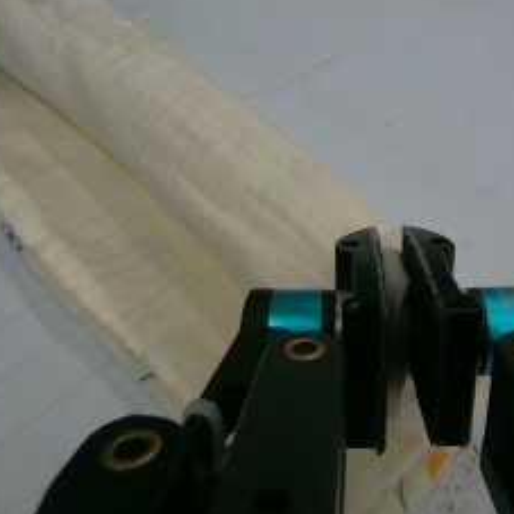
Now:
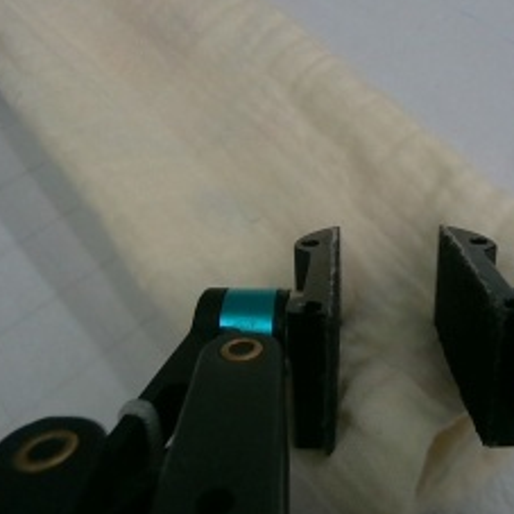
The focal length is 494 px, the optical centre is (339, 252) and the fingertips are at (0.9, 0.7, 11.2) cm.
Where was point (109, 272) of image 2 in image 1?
[104, 376]
